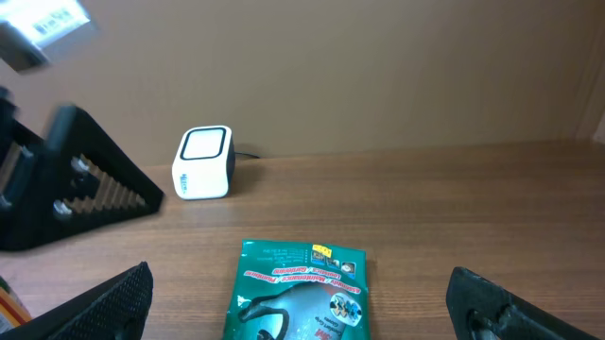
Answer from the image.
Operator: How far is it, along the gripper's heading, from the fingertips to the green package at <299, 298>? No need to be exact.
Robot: About 0.13 m along the axis.
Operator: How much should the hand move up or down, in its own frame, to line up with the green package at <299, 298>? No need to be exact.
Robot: The gripper should go 0.15 m down.
